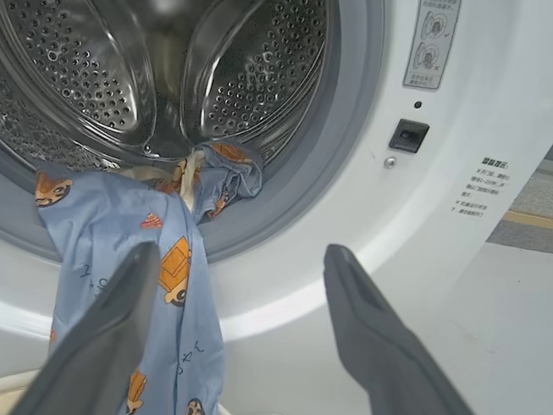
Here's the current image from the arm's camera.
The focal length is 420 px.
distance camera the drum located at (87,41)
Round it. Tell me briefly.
Looking through the camera, the drum located at (87,41) is about 56cm away.
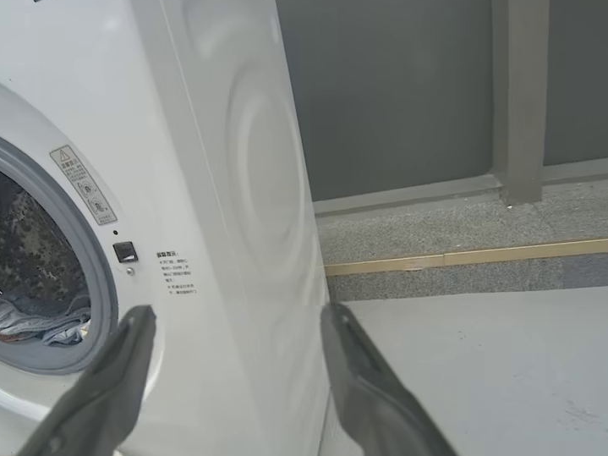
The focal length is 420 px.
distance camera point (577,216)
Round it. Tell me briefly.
Looking through the camera, point (577,216) is about 107cm away.
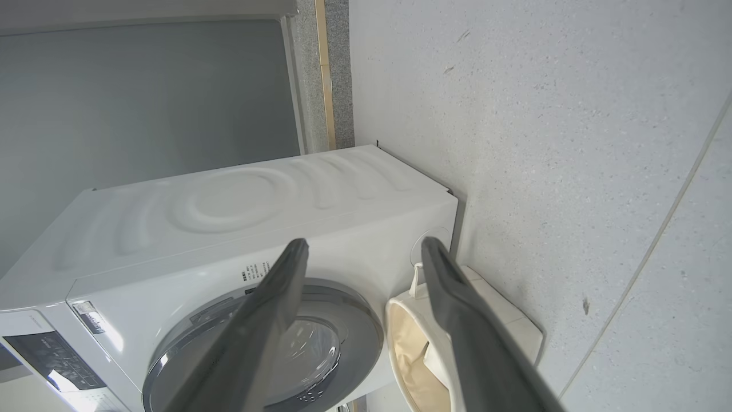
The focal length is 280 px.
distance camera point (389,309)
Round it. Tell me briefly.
Looking through the camera, point (389,309) is about 65cm away.
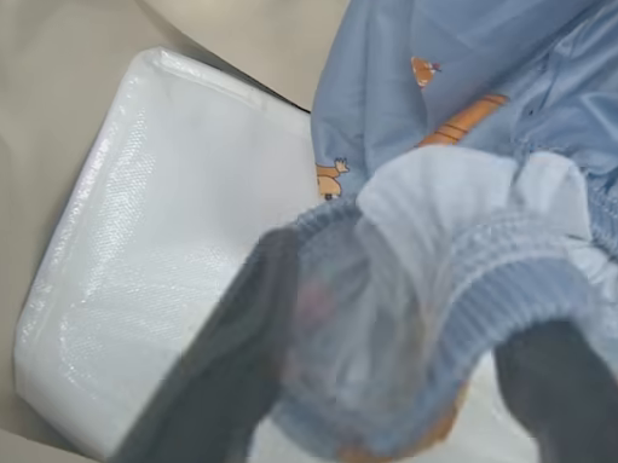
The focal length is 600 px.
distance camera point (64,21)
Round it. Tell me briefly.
Looking through the camera, point (64,21) is about 25cm away.
